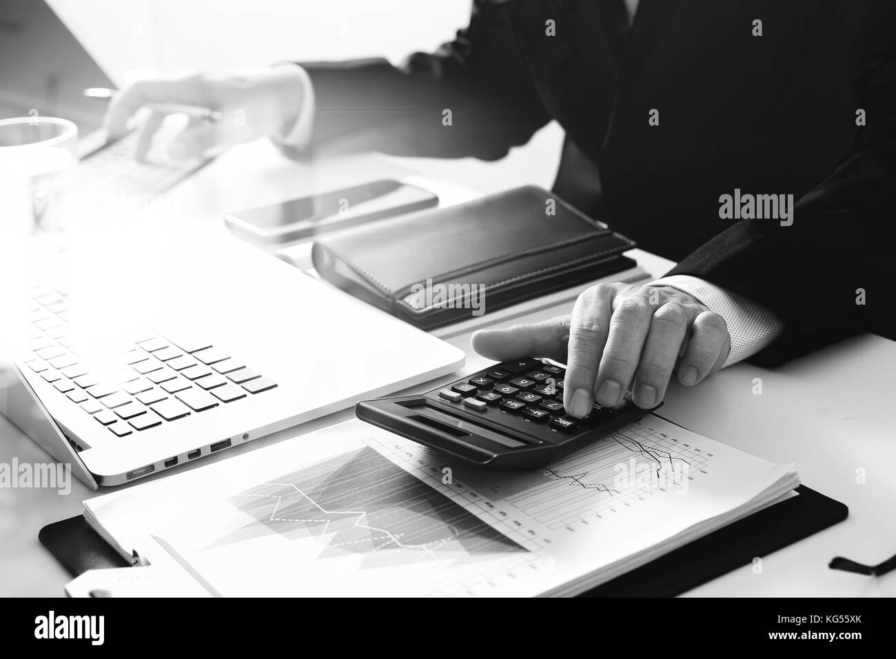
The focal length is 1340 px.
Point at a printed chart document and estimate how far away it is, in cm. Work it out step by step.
Position in the image: (421, 518)
Edges: (66, 587), (797, 480)
Apparent span = sqrt((797 - 66)^2 + (587 - 480)^2) = 739 px
Physical span ≈ 31.0 cm
Depth = focal length * physical span / apparent span = 1340 * 31.0 / 739 = 56.2 cm
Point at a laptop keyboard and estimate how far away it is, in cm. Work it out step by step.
Position in the image: (136, 372)
Edges: (29, 347), (272, 388)
Apparent span = sqrt((272 - 29)^2 + (388 - 347)^2) = 246 px
Physical span ≈ 12.2 cm
Depth = focal length * physical span / apparent span = 1340 * 12.2 / 246 = 66.5 cm
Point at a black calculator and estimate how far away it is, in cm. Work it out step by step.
Position in the image: (497, 417)
Edges: (355, 411), (659, 406)
Apparent span = sqrt((659 - 355)^2 + (411 - 406)^2) = 304 px
Physical span ≈ 13.8 cm
Depth = focal length * physical span / apparent span = 1340 * 13.8 / 304 = 60.8 cm
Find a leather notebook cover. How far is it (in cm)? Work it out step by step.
Position in the image: (471, 256)
Edges: (320, 271), (632, 242)
Apparent span = sqrt((632 - 320)^2 + (271 - 242)^2) = 313 px
Physical span ≈ 18.7 cm
Depth = focal length * physical span / apparent span = 1340 * 18.7 / 313 = 80.1 cm
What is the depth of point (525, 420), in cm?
60.7
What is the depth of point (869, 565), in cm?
54.2
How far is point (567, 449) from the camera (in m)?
0.59
